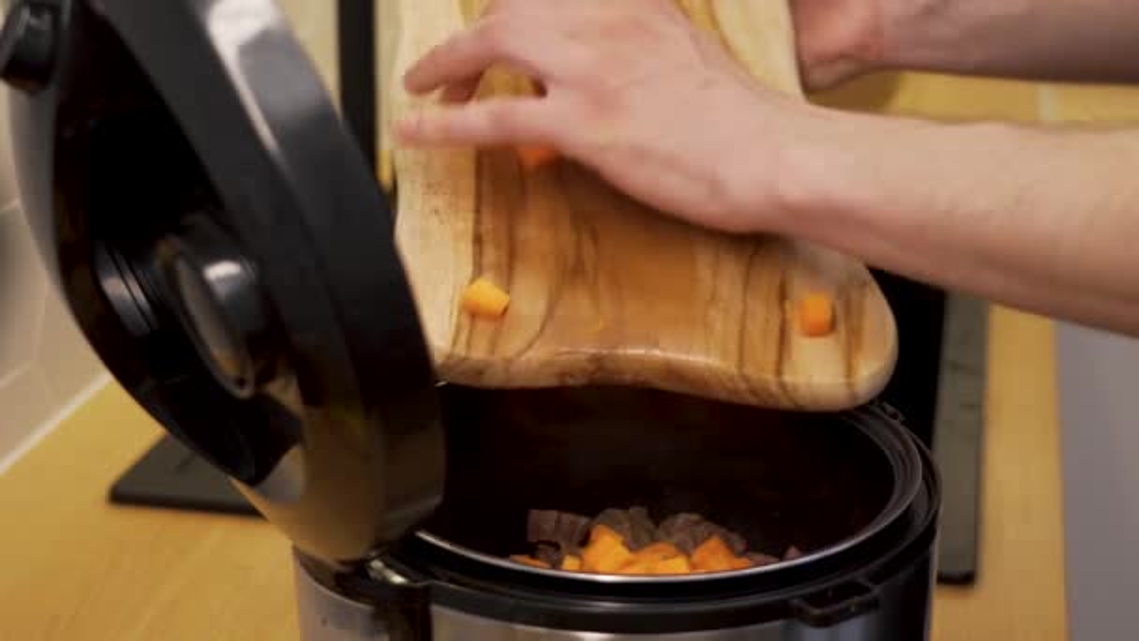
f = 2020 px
The image puts the pot interior at a depth of 94.3 cm.
Measured end to end, the pot interior is approximately 20.5 cm.
